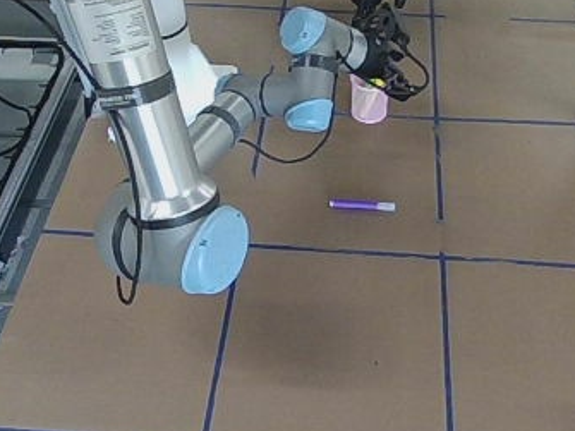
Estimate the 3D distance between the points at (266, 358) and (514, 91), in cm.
90.6
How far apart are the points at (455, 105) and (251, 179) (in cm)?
52.7
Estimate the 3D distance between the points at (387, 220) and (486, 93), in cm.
46.9
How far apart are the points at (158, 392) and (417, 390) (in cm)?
44.2
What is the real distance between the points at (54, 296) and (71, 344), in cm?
11.5
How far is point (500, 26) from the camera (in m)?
1.694
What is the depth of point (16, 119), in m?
2.526
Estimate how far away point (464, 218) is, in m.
1.301
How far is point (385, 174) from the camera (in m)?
1.367
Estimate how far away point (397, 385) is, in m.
1.087
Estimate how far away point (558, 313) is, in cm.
117.4
